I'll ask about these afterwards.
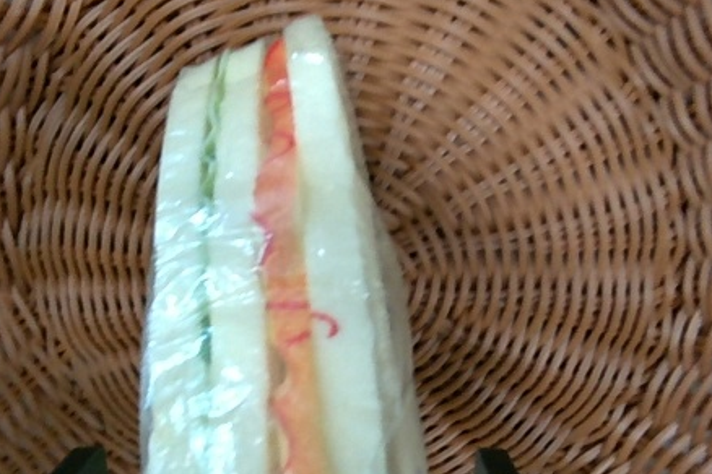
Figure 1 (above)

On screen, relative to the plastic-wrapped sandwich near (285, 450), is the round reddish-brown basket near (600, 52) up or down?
up
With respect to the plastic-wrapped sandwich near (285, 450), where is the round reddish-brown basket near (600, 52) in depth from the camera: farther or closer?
farther
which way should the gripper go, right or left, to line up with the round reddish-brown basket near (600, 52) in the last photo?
right
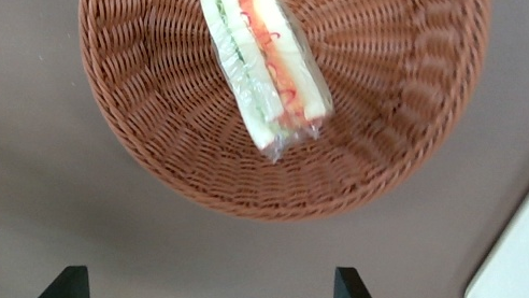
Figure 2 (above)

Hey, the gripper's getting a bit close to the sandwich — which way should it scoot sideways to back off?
left
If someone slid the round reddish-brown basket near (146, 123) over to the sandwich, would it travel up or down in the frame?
up
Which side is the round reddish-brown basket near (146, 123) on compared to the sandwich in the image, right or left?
left
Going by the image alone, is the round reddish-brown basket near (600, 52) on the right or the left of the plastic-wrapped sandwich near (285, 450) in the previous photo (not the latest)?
right
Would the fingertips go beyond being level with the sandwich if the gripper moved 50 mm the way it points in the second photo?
no
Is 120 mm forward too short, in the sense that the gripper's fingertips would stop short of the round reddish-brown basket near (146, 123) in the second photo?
yes
